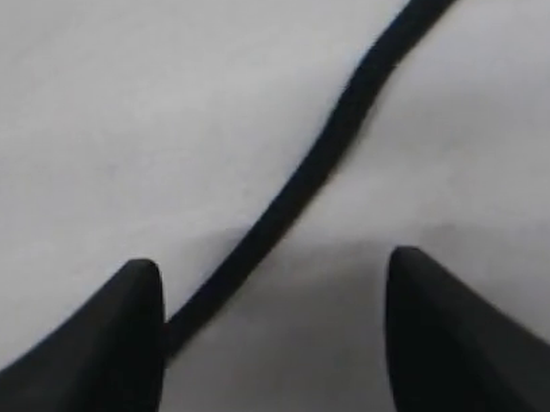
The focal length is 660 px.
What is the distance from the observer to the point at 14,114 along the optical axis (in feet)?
0.51

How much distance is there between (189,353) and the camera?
0.15m

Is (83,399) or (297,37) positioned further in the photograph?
(297,37)

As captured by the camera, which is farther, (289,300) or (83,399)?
(289,300)

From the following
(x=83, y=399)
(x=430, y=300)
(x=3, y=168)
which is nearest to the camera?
(x=83, y=399)

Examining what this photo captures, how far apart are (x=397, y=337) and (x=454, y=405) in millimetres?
26

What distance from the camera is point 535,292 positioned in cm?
13.5

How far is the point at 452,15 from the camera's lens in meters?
0.13

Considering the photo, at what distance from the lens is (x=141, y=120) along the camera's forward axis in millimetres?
149

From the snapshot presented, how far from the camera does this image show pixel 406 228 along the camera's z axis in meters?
0.14

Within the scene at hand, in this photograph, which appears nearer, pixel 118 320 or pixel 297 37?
pixel 118 320

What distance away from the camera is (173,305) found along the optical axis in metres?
0.15

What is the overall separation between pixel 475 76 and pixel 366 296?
50 millimetres

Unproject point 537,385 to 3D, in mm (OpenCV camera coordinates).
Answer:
(28, 19, 74)

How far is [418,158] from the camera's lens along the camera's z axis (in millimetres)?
138

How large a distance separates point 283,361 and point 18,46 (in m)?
0.10

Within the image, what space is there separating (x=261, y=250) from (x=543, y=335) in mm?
58

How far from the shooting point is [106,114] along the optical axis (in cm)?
15.0

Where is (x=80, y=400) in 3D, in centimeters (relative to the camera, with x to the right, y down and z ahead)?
(-2.1, 2.1, 7.3)

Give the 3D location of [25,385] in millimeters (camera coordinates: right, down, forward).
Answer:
(-28, 20, 76)

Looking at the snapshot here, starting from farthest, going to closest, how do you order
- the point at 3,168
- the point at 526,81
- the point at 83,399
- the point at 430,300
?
1. the point at 3,168
2. the point at 526,81
3. the point at 430,300
4. the point at 83,399

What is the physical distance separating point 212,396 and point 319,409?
2.3 cm

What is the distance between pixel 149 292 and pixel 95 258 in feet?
0.17
